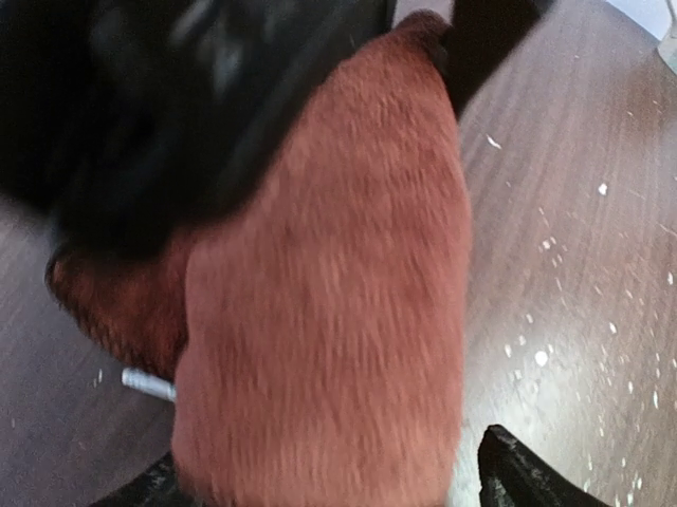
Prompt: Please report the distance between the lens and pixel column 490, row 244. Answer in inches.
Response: It's roughly 5.3 in from the lens.

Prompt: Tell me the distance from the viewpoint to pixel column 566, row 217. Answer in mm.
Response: About 145 mm from the camera.

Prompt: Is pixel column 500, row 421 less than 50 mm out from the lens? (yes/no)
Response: no

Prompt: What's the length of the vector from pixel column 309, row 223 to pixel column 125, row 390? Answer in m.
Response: That's roughly 0.100 m.

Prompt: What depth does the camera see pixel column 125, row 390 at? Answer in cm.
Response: Its depth is about 10.5 cm.

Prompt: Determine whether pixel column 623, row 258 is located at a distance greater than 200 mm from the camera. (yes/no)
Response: no

